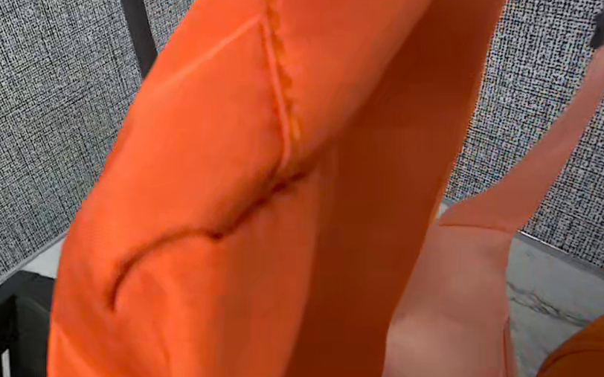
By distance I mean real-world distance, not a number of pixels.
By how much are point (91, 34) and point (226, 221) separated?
71.5 cm

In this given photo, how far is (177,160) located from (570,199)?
25.69 inches

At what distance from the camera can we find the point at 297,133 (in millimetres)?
71

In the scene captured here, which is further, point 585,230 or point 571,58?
point 585,230

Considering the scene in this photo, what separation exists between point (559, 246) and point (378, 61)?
68.1cm

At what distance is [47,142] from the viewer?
2.261 feet

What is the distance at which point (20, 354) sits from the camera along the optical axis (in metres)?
0.172

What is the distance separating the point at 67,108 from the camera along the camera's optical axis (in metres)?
0.694

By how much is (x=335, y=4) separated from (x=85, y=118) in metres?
0.740

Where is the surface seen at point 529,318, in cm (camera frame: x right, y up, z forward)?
(23.5, -12.9, 62.3)

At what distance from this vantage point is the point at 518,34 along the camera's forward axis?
0.586 metres

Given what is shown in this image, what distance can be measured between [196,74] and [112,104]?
75.2 cm

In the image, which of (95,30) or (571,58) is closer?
(571,58)

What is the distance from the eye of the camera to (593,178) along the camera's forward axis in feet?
2.041

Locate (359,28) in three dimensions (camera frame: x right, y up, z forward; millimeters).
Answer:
(8, 22, 76)

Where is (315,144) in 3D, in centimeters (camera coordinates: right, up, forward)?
(0.1, 0.6, 7.3)

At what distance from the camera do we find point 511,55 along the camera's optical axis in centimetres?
60.1

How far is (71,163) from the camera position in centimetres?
73.7

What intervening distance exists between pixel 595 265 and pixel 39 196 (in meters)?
0.736

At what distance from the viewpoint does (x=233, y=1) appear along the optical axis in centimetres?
7.6
